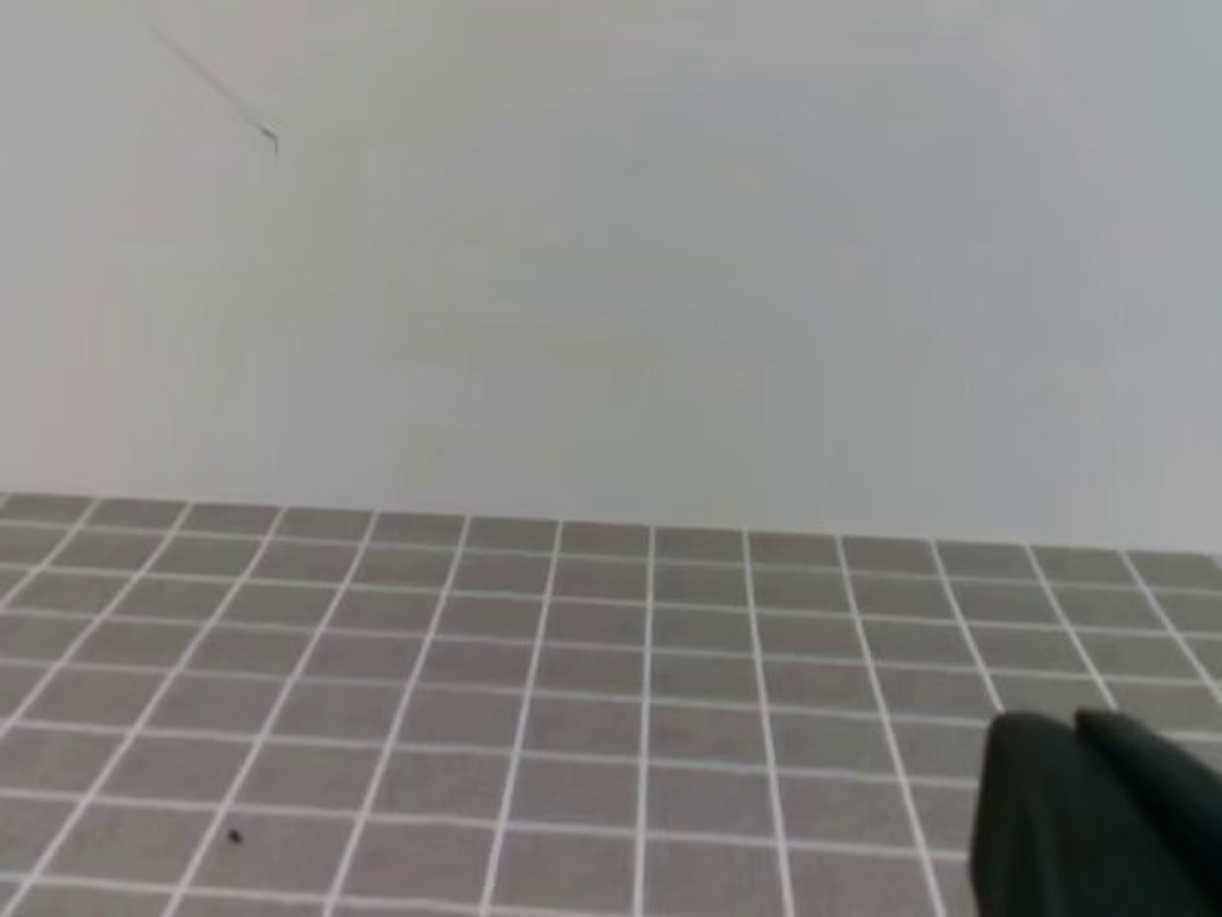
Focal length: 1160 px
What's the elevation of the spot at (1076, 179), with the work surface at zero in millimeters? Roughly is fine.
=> 187 millimetres
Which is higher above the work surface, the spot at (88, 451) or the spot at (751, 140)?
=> the spot at (751, 140)
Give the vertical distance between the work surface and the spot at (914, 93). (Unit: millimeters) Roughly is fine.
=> 219 millimetres
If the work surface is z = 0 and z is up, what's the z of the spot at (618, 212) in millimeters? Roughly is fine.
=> 161 millimetres
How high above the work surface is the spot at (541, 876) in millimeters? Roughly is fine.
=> 0 millimetres
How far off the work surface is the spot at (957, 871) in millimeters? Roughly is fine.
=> 0 millimetres
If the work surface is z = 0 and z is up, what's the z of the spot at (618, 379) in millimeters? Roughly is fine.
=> 80 millimetres
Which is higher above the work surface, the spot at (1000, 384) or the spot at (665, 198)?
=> the spot at (665, 198)
